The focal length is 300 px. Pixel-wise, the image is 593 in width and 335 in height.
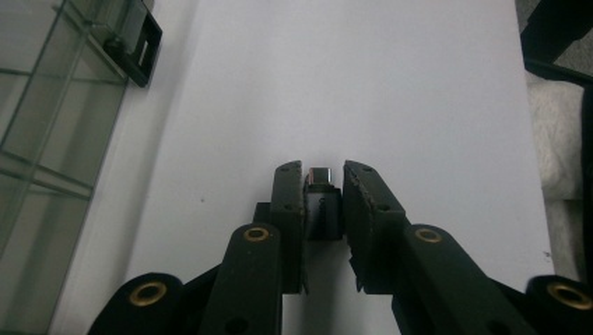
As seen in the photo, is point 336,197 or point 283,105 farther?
point 283,105

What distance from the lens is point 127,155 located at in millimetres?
119

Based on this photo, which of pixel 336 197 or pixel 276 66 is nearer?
pixel 336 197

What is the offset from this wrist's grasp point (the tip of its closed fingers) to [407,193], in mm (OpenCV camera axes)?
(34, 3, 5)

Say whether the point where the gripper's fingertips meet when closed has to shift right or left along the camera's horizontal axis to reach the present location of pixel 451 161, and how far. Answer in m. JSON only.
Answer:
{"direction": "right", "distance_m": 0.053}

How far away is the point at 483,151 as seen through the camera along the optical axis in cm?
12.5

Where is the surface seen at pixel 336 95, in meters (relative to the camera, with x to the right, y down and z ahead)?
(0.017, -0.031, 0.130)

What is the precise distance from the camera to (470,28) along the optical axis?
143mm

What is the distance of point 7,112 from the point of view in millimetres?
122

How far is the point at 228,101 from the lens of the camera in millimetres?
128

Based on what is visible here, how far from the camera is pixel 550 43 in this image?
339mm

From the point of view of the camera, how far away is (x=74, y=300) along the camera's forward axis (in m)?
0.103

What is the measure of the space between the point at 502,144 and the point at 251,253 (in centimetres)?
11.8

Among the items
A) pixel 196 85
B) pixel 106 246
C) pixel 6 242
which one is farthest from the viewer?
pixel 196 85

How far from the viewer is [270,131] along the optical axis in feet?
0.407

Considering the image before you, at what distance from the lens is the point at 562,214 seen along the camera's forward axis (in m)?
0.204

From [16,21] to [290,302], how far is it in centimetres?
12.7

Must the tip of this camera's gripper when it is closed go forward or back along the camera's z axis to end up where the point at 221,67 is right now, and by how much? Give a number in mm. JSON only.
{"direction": "forward", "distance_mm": 19}

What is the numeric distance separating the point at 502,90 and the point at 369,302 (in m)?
0.109

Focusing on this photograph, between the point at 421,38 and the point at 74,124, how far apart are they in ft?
0.472

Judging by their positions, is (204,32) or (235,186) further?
(204,32)

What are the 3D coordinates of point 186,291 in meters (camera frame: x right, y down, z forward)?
(-0.022, 0.025, 0.061)

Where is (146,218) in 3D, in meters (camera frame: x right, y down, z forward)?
(-0.056, 0.019, 0.112)

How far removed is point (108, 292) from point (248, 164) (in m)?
0.066

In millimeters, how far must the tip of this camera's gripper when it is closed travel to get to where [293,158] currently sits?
17

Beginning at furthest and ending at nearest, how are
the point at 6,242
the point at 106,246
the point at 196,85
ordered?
the point at 196,85 > the point at 106,246 > the point at 6,242

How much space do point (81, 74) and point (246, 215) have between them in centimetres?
7.1
